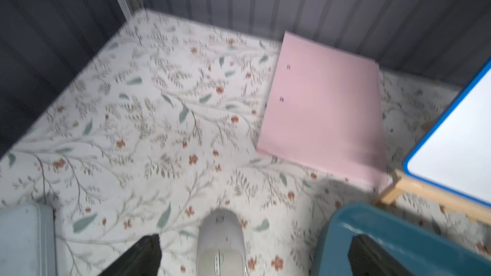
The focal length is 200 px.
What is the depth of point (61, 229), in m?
0.28
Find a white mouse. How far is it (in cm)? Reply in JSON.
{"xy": [221, 255], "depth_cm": 25.0}
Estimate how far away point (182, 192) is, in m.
0.32
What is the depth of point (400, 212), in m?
0.34
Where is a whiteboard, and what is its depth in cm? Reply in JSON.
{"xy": [477, 155], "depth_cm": 23.9}
